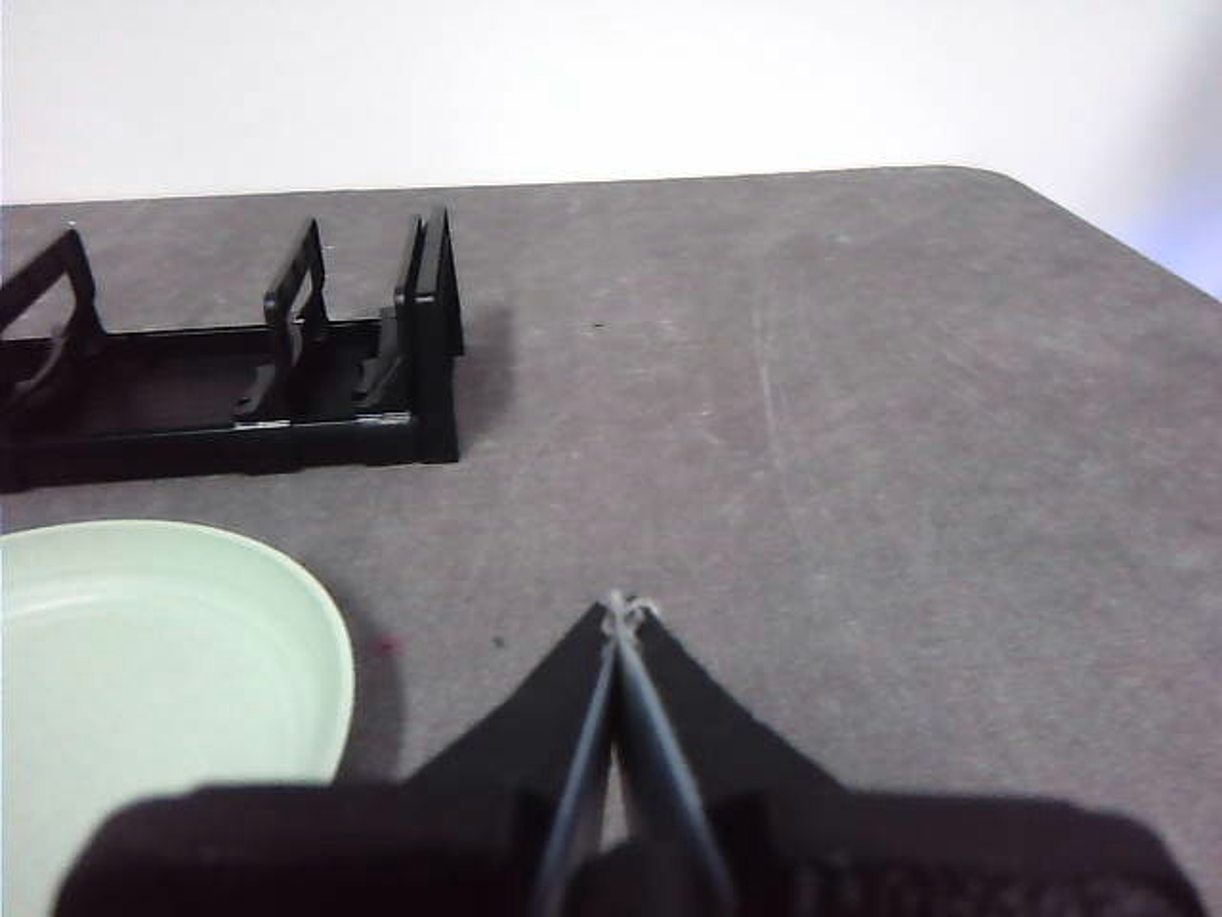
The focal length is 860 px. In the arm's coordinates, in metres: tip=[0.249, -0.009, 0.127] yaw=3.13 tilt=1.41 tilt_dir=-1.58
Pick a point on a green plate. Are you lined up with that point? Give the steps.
Green plate: at (155, 688)
Where the gripper would land if lowered straight down: below the image
Offset right in the image ≈ -0.149 m
Offset up in the image ≈ 0.098 m
Image right, in the arm's axes = (cos(yaw), sin(yaw)) = (cos(3.13), sin(3.13)) = (-1.000, 0.012)
Image up, in the arm's axes = (-sin(yaw), cos(yaw)) = (-0.012, -1.000)
Move = offset right × image right + offset up × image up = -0.149 × (-1.000, 0.012) + 0.098 × (-0.012, -1.000) = (0.148, -0.100) m
Target = tip + move = (0.249, -0.009) + (0.148, -0.100) = (0.397, -0.109) m
Length of the move = √(0.148² + (-0.100)²) = 0.179 m
Lined up (within 0.02 m)? 0.179 ≥ 0.02, so no
